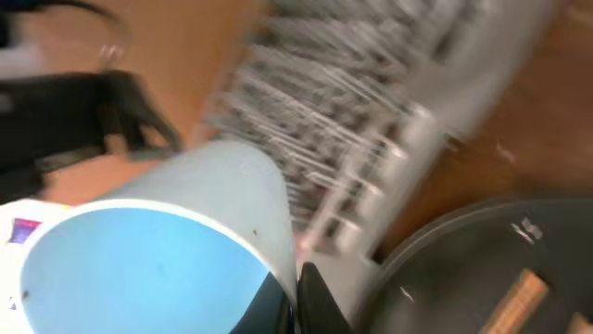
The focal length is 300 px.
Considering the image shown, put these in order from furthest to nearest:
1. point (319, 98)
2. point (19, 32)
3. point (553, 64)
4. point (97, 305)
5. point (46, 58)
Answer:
1. point (46, 58)
2. point (319, 98)
3. point (553, 64)
4. point (19, 32)
5. point (97, 305)

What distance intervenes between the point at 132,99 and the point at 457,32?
0.260m

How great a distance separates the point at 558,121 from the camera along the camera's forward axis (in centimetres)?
23.5

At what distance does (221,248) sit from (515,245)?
225 millimetres

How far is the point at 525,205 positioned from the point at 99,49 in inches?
33.04

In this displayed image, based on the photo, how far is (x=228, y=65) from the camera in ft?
2.096

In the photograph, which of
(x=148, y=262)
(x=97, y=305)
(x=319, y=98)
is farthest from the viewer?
(x=319, y=98)

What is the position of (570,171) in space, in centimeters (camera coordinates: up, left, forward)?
(-0.4, -20.5, 22.1)

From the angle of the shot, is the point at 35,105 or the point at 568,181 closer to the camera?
the point at 35,105

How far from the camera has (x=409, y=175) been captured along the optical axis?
0.281 meters

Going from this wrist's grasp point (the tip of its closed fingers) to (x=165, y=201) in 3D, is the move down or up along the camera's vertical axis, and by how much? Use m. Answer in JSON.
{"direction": "up", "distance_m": 0.027}

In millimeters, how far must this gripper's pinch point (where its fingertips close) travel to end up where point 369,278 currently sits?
243

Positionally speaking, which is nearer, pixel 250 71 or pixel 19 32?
pixel 19 32

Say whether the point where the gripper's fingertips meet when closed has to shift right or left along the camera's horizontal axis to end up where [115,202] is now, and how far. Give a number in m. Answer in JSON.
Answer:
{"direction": "left", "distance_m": 0.041}

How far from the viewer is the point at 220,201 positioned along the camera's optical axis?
3.04 inches

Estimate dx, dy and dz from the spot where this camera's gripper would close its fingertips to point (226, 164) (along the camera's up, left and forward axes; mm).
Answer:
(35, 23, 10)

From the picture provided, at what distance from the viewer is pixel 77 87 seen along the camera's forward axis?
204 mm

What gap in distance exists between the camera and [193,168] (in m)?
0.092

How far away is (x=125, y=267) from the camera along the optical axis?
0.366ft

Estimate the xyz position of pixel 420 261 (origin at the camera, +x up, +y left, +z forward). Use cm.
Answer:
(-9.0, -12.0, 28.5)

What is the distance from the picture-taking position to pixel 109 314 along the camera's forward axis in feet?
0.331

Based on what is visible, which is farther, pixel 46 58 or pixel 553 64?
pixel 46 58

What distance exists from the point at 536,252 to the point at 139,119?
0.309 metres

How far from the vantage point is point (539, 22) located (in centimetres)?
26.6

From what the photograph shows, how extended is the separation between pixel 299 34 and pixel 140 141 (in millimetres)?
445

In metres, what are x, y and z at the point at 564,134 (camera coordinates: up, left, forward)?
(0.024, -0.209, 0.230)
